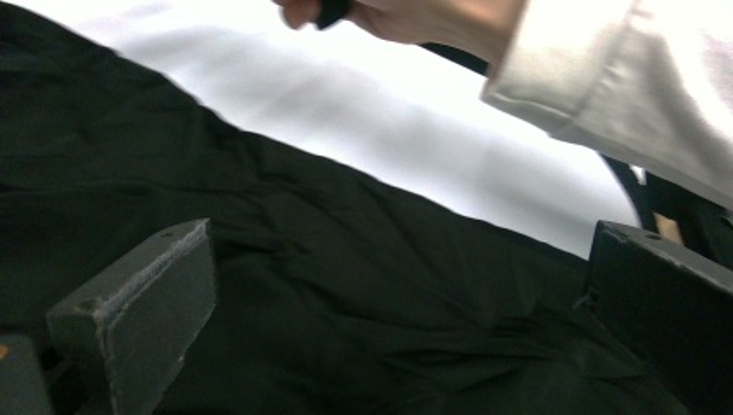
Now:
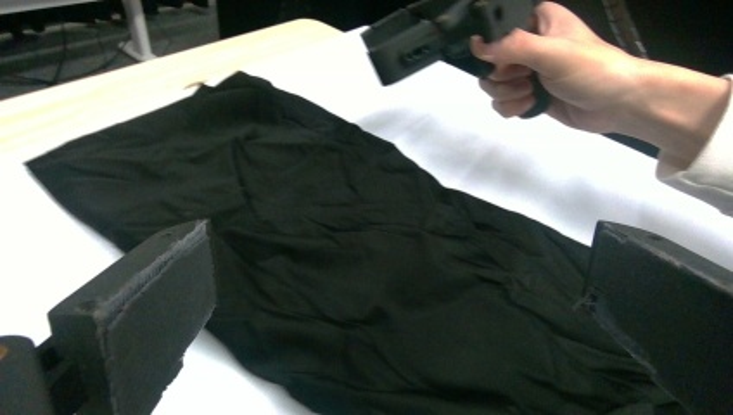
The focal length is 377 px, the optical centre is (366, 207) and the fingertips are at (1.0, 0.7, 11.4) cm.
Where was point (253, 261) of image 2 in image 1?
out of view
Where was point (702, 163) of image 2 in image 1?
[510, 69]
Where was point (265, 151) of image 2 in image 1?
out of view
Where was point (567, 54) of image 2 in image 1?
out of view
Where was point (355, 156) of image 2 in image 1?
[97, 91]
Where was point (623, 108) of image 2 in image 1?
[421, 4]
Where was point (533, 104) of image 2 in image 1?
[318, 8]
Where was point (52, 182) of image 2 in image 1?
out of view
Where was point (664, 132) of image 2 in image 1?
[475, 34]
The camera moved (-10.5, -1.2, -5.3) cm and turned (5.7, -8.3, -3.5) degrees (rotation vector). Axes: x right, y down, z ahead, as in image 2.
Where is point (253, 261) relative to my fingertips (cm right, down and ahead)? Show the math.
Match in image 1: out of view, so can't triangulate
Depth by eye ≈ 21.3 cm
Right of the camera = (x − centre x) × depth / focal length = (253 − 366) × 21.3 / 377 = -6.4 cm
Down from the camera = (y − centre y) × depth / focal length = (261 − 207) × 21.3 / 377 = 3.1 cm
Offset = (right, down, depth) − fingertips = (-6.4, 3.1, 21.3) − (1.0, 0.7, 11.4) = (-7.4, 2.4, 9.9) cm
If I closed now, would that point be between the fingertips? no
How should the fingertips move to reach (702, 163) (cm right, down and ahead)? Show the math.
Match in image 1: (510, 69)
Lens distortion: small
With the camera's turn undone = (510, 69) rotated by (-5.7, 8.3, 3.5) degrees = (579, 113)
Parallax in x = 579 − 702 = -123 px
Pixels from centre = 579 − 366 = 213 px
Depth = (focal length × move right − pixels from centre × move ahead) / parallax = (377 × (-10.5) − 213 × (-5.3)) / (-123) = (-3958.5 − (-1128.9)) / (-123) = -2829.6 / (-123) = 23.0 cm
Right of the camera ≈ 20.8 cm
Down from the camera ≈ -2.7 cm
Offset = (right, down, depth) − fingertips = (20.8, -2.7, 23.0) − (1.0, 0.7, 11.4) = (19.8, -3.4, 11.6) cm
If I closed now, would that point be between the fingertips? no
